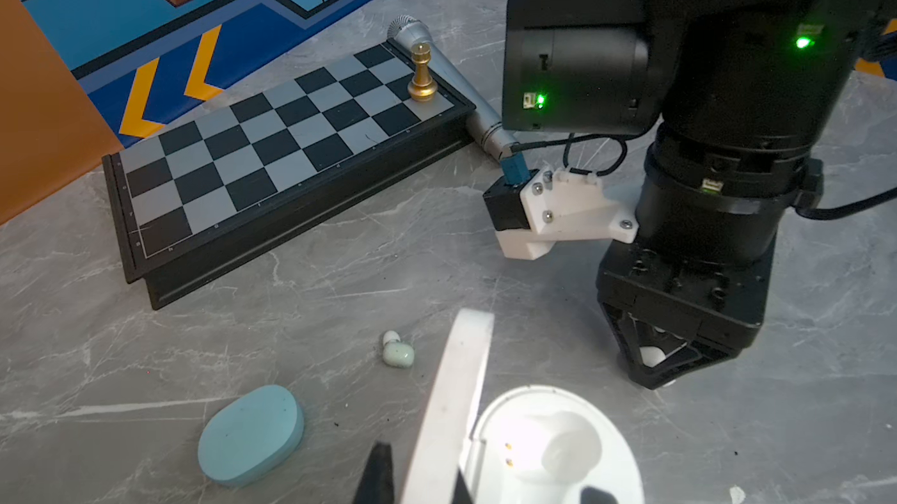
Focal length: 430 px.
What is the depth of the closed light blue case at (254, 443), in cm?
24.3
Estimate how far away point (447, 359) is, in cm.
8.6
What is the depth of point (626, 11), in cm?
15.3
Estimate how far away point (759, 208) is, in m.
0.177
